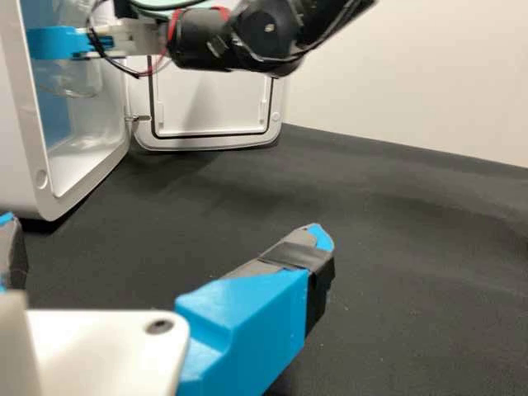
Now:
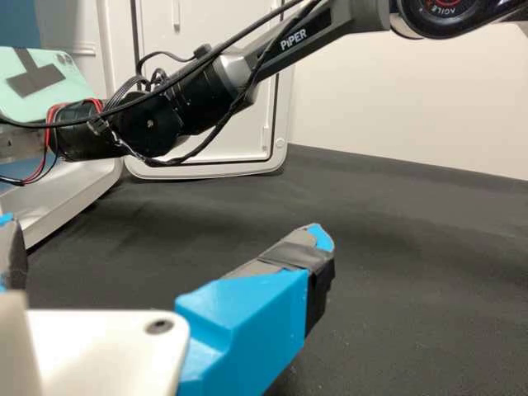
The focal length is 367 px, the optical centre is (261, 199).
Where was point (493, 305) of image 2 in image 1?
[482, 278]
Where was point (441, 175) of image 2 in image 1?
[438, 158]
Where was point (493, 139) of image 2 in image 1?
[489, 124]
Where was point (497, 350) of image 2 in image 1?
[483, 316]
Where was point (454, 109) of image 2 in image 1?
[454, 94]
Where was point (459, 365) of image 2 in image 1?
[448, 328]
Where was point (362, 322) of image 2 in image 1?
[361, 289]
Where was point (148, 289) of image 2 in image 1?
[162, 255]
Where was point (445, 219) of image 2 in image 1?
[440, 199]
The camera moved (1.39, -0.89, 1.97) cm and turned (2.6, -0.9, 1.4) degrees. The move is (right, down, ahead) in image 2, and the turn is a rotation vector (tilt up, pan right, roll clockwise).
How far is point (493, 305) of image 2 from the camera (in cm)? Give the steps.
Match in image 1: (482, 278)
Lens distortion: small
With the camera's turn undone = (482, 278) rotated by (-2.6, 0.9, -1.4) degrees = (494, 291)
Parallax in y = 291 - 305 = -14 px
Pixels from centre = 291 - 199 = 92 px
Depth = (focal length * move down - pixels from centre * move ahead) / parallax = (367 * (-0.89) - 92 * 1.97) / (-14) = (-326.63 - 181.24) / (-14) = -507.87 / (-14) = 36.3 cm
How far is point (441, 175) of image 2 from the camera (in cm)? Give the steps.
Match in image 1: (438, 158)
Lens distortion: small
With the camera's turn undone = (438, 158) rotated by (-2.6, 0.9, -1.4) degrees = (444, 170)
Parallax in y = 170 - 175 = -5 px, too small to triangulate
Depth: about 68.6 cm
